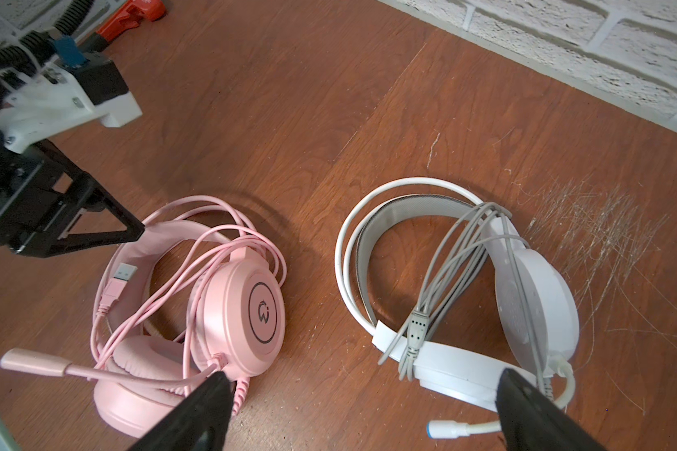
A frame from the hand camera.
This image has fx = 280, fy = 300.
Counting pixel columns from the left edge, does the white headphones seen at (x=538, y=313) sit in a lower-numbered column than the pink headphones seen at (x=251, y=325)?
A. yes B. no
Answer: B
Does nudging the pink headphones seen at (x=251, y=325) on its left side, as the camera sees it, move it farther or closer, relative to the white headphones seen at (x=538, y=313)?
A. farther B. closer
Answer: B
